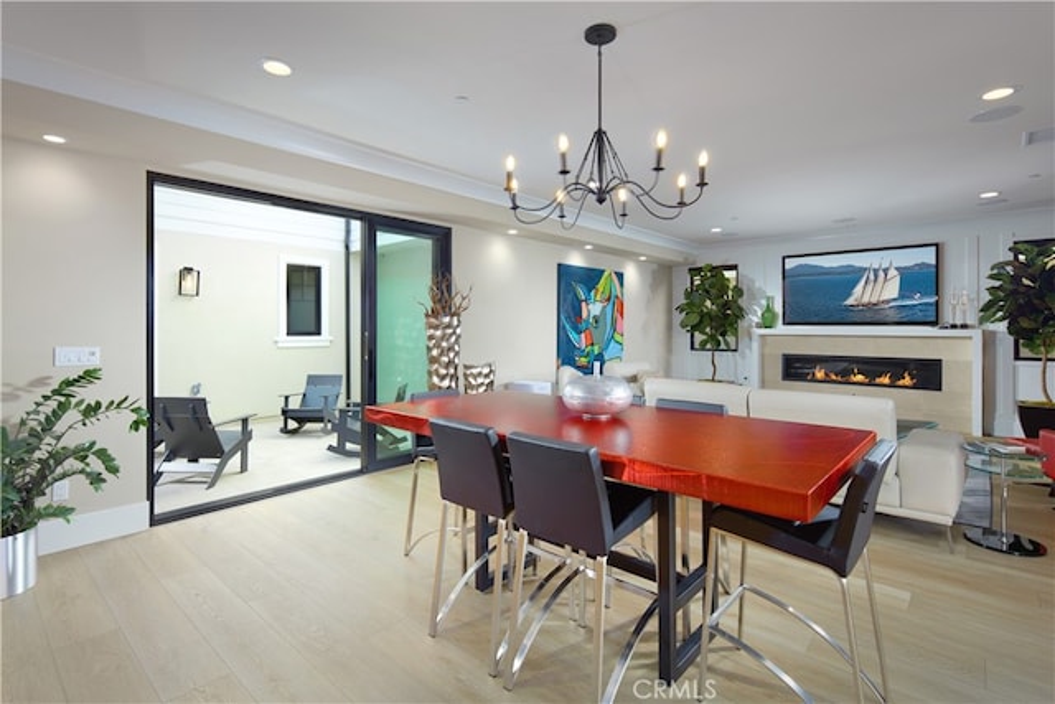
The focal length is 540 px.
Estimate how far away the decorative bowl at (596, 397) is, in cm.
235.0
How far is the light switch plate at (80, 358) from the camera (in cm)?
317.6
